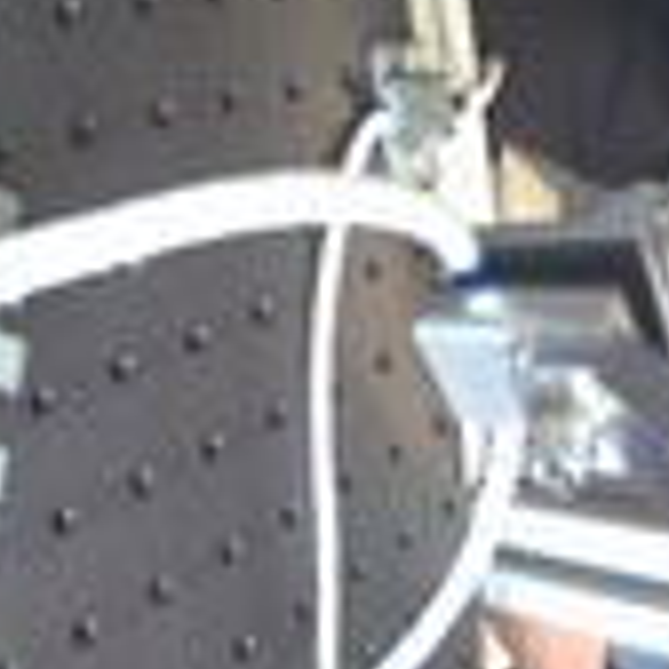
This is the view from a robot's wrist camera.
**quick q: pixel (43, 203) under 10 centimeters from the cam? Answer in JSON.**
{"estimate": false}

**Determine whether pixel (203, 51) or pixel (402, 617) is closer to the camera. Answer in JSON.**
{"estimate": "pixel (203, 51)"}

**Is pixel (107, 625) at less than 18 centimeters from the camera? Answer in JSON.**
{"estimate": false}

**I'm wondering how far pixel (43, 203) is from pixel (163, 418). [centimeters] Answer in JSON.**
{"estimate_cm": 5.8}

